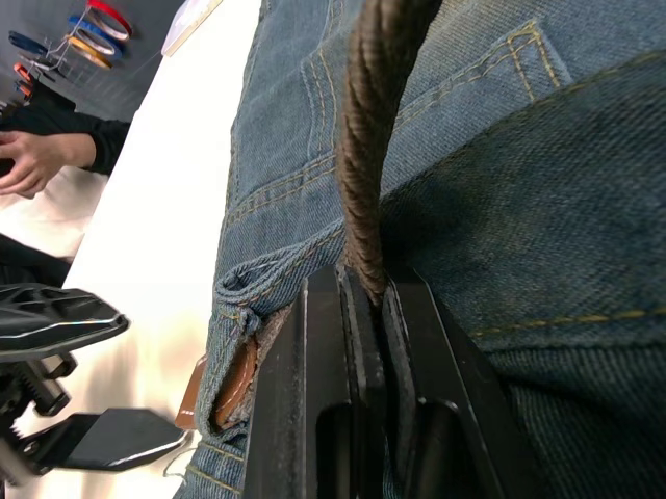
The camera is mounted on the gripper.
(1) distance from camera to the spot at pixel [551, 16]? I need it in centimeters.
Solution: about 10.6 centimeters
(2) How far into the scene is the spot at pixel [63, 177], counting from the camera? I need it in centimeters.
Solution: about 86.1 centimeters
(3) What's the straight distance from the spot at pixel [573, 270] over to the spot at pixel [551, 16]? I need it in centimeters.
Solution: about 7.3 centimeters
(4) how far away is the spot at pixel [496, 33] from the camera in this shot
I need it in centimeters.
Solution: about 11.7 centimeters
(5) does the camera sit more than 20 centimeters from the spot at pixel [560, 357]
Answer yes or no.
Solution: no
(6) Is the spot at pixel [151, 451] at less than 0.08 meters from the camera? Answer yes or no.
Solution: no
